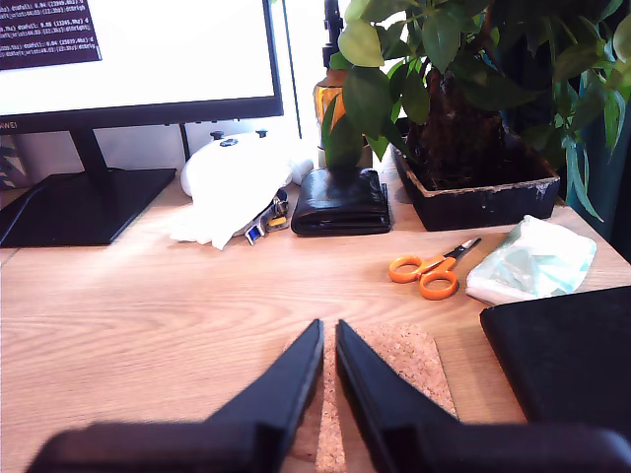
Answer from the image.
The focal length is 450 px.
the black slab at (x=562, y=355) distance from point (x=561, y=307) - 0.040 m
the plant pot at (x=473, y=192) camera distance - 0.390 m
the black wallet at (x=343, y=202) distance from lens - 0.429 m
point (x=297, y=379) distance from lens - 0.093 m
